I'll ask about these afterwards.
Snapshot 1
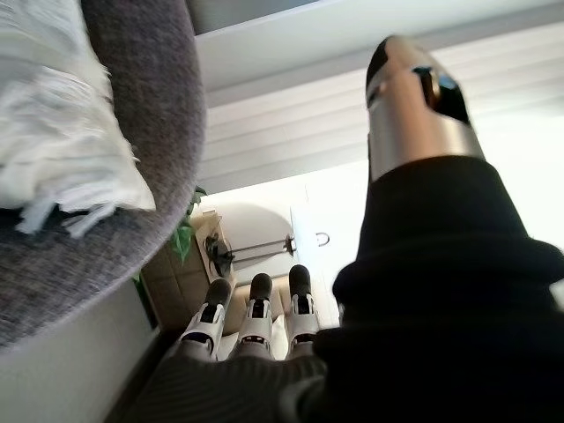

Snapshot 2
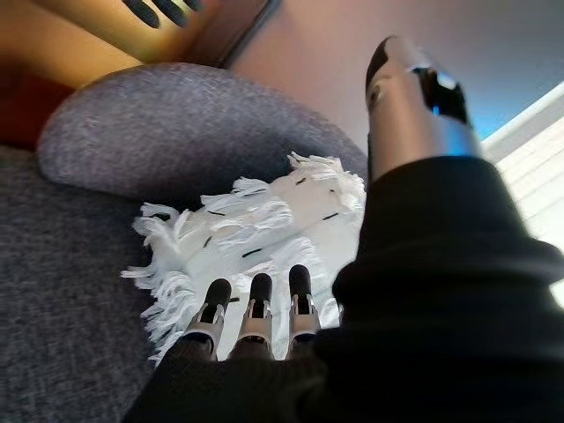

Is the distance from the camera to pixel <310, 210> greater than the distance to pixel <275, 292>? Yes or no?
Yes
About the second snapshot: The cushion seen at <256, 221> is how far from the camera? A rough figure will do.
It's about 0.38m away.
